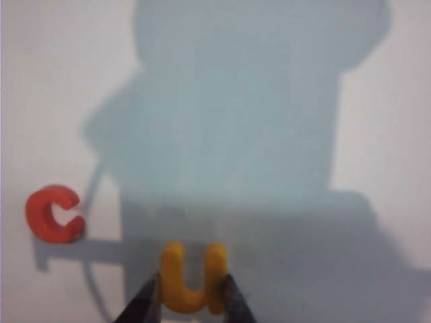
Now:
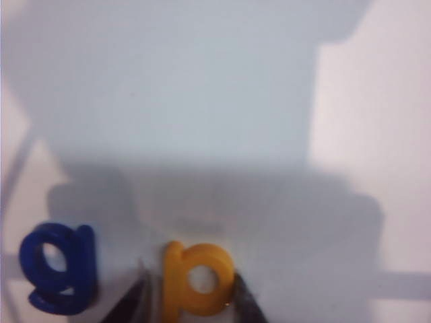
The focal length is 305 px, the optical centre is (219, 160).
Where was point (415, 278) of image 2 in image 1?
out of view
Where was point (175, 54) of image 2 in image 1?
out of view
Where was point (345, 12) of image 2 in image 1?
out of view
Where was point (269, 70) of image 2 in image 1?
out of view
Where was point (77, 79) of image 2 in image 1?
out of view
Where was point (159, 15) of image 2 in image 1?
out of view
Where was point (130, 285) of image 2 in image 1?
on the gripper
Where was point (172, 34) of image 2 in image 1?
out of view
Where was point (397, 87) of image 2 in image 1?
out of view
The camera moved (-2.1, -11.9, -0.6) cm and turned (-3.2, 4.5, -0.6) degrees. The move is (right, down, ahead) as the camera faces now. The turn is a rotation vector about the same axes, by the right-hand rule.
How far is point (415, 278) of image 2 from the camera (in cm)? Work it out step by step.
Match in image 1: out of view, so can't triangulate
Depth ≈ 9.3 cm
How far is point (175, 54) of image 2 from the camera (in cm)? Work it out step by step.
Match in image 1: out of view, so can't triangulate
Depth ≈ 7.9 cm
